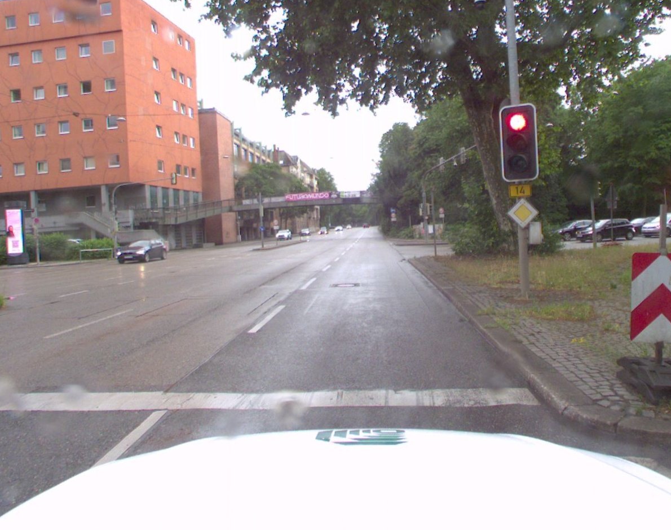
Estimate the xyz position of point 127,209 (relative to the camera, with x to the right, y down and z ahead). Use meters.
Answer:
(-22.66, -6.10, 60.11)

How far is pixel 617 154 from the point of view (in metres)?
56.4

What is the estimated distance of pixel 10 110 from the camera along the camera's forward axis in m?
58.6

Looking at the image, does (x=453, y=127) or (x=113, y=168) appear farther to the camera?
(x=113, y=168)

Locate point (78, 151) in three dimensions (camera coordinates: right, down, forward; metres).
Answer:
(-26.88, -11.76, 57.40)

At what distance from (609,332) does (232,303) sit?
7.43 metres

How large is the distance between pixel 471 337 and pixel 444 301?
3.23 m

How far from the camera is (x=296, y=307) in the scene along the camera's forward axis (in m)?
10.7

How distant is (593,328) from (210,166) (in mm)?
75789

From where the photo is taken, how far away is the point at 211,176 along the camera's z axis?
78.4 meters

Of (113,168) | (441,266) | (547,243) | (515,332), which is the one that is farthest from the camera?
(113,168)

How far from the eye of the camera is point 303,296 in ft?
40.4

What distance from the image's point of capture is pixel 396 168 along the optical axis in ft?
212

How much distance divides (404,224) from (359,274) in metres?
47.6

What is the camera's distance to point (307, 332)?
318 inches

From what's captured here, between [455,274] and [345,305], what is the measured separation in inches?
183

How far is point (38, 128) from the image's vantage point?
5852cm

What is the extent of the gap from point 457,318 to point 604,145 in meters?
56.7

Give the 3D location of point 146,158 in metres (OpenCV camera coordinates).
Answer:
(-20.65, -11.59, 59.82)

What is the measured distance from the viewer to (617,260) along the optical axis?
17155mm

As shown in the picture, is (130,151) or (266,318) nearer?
(266,318)

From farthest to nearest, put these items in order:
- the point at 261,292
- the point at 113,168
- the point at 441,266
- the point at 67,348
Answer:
the point at 113,168 > the point at 441,266 > the point at 261,292 > the point at 67,348

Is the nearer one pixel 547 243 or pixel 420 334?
pixel 420 334
